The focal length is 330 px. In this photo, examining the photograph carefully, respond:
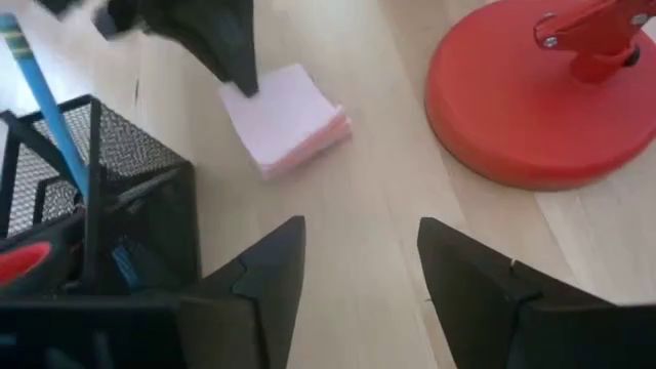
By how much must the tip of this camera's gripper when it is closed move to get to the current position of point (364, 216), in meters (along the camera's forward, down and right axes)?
(0.122, 0.005, 0.014)

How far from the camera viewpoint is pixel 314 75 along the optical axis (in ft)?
0.920

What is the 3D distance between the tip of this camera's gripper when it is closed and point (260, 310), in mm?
50

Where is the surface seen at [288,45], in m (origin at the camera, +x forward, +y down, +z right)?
(0.296, -0.123, -0.036)

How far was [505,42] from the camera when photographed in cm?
22.7

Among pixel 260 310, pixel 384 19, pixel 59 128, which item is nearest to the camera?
pixel 260 310

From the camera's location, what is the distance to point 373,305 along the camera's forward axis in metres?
0.210

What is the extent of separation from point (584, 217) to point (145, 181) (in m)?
0.277

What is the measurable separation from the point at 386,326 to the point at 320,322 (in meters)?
0.042

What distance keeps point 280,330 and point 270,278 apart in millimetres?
21

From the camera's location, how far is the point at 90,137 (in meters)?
0.171

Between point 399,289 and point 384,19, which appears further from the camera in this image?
point 384,19

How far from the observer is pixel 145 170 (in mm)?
207

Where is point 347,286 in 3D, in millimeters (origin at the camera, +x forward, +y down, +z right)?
(217, 68, 13)

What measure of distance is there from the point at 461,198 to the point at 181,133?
0.752 feet

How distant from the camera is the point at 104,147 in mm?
178

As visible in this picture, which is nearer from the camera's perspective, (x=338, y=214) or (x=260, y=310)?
(x=260, y=310)

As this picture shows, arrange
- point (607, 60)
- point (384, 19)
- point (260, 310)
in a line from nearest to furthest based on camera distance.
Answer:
1. point (260, 310)
2. point (607, 60)
3. point (384, 19)

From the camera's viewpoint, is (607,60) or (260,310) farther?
(607,60)

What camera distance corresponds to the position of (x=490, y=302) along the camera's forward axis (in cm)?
6.6

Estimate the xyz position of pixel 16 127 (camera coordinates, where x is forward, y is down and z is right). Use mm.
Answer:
(176, -30, -167)

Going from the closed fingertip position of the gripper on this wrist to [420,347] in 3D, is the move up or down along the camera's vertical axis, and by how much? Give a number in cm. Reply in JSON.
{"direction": "down", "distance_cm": 8.1}

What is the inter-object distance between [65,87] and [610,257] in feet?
1.542

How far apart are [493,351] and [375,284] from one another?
152 millimetres

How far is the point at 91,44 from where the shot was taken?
1.116 feet

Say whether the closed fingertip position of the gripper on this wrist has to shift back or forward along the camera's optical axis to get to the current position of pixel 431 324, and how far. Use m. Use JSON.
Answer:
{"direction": "forward", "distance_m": 0.092}

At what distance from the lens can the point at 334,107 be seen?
261 millimetres
